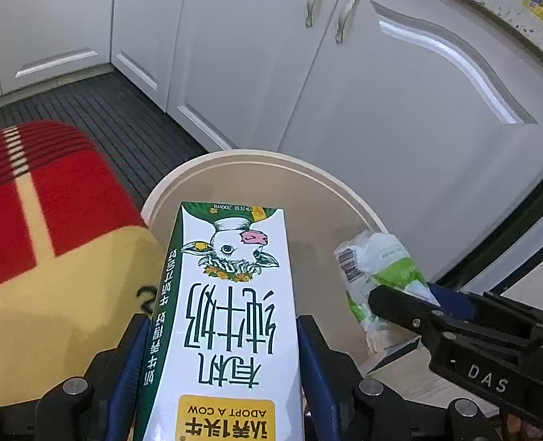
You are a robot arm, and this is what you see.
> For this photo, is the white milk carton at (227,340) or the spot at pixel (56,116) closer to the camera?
the white milk carton at (227,340)
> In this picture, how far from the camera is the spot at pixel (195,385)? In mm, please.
about 82 millimeters
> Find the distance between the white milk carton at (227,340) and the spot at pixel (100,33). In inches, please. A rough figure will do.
about 53 inches
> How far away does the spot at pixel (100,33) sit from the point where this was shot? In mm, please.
about 1021 millimeters
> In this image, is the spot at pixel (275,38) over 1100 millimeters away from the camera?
no
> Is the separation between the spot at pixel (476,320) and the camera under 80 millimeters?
no
